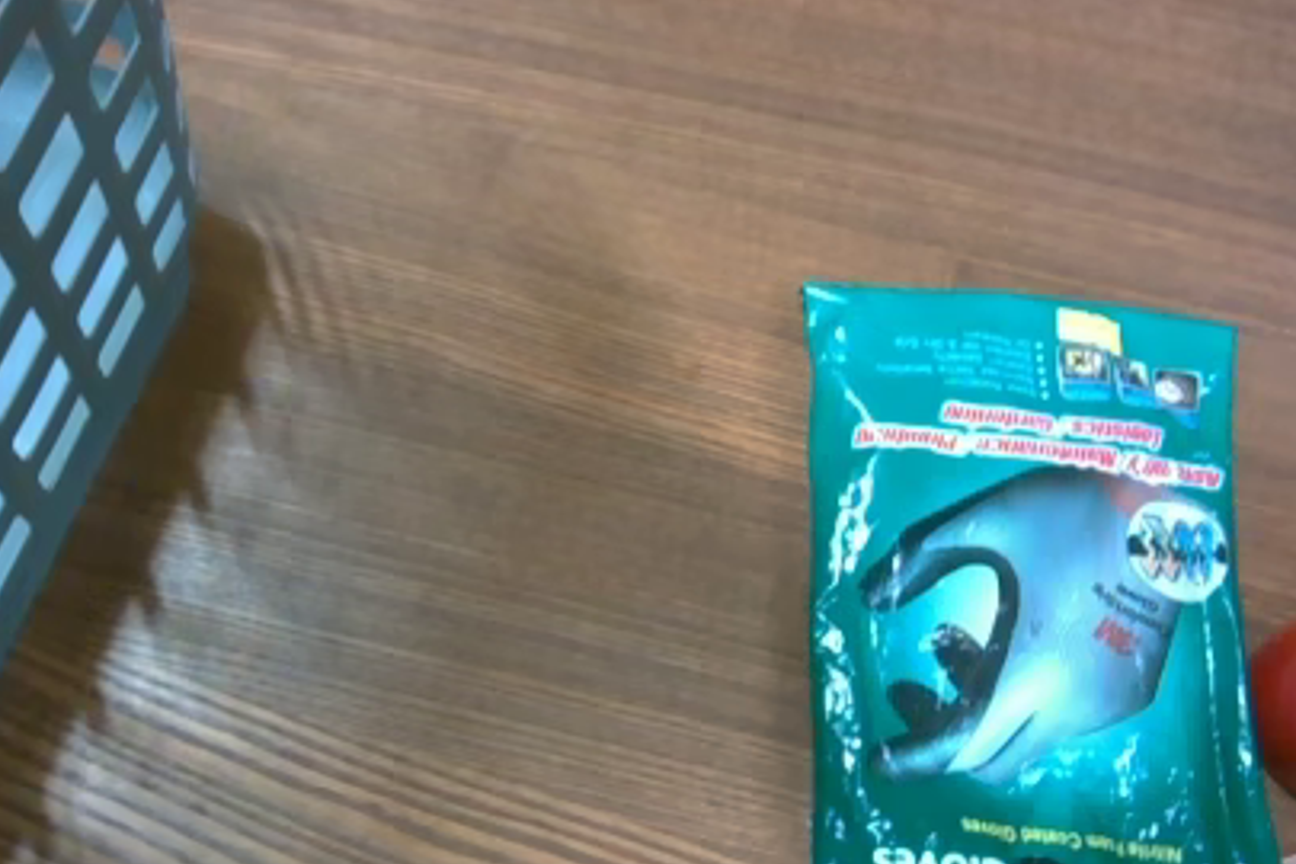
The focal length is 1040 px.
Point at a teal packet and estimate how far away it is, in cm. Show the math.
Pixel: (1025, 622)
Opposite edges: (817, 703), (1242, 690)
Apparent size = √((1242 − 817)² + (703 − 690)²) = 425 px
True size ≈ 12.3 cm
Depth = focal length × true size / apparent size = 1040 × 12.3 / 425 = 30.1 cm
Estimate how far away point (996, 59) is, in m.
0.393
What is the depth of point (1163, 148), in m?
0.380
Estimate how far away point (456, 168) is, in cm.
37.2
